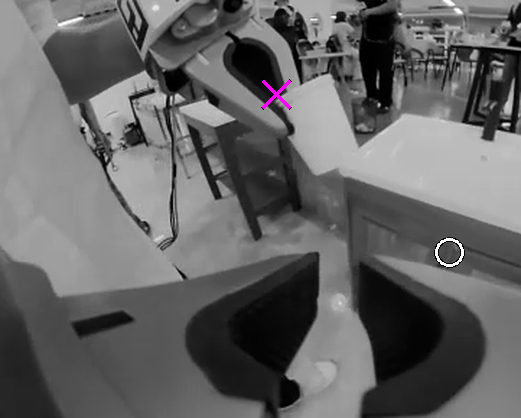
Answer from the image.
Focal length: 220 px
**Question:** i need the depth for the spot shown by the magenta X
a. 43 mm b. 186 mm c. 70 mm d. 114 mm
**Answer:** b.

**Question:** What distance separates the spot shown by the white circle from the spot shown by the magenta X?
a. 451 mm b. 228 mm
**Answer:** a.

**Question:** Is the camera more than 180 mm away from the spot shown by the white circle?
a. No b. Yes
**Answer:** b.

